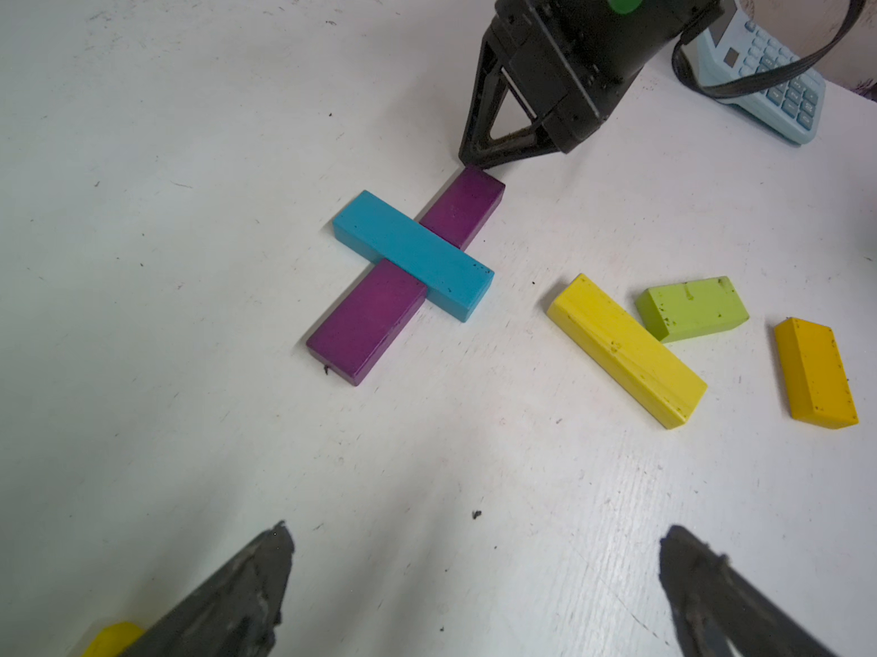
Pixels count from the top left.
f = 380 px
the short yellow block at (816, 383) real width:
33 millimetres
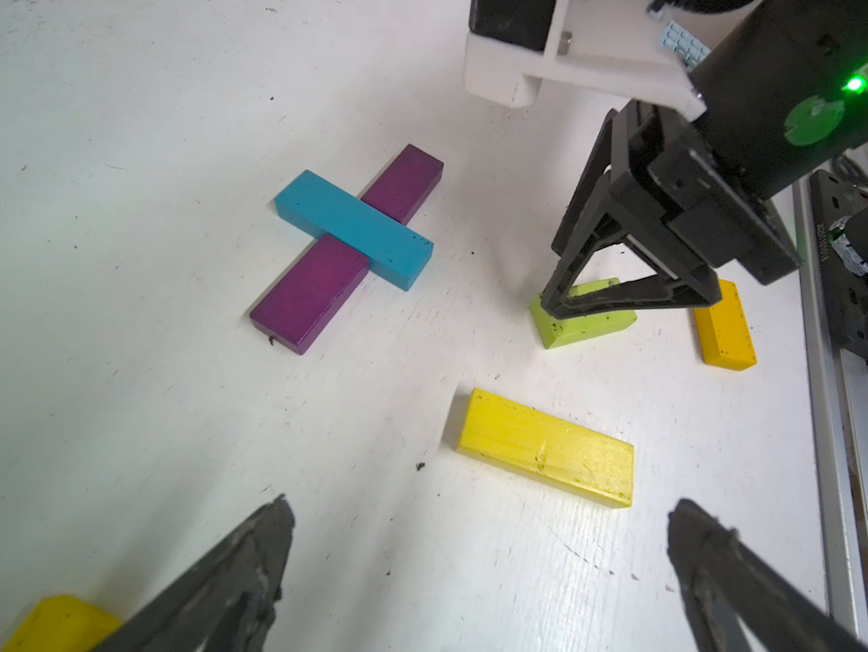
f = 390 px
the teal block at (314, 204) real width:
27 millimetres
